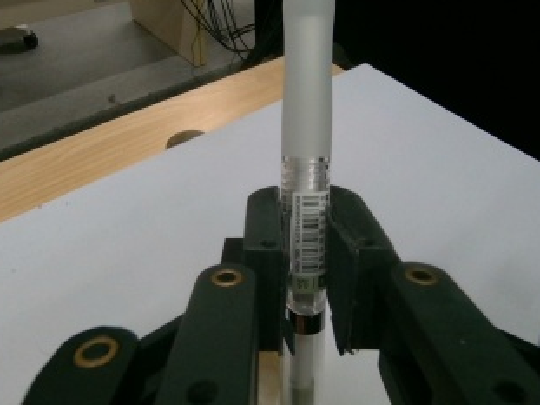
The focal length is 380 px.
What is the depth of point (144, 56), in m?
1.678
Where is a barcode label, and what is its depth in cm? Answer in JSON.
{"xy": [308, 226], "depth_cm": 9.0}
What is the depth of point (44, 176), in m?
0.347
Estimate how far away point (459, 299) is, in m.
0.064
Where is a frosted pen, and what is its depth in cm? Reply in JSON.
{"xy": [315, 33], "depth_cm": 8.4}
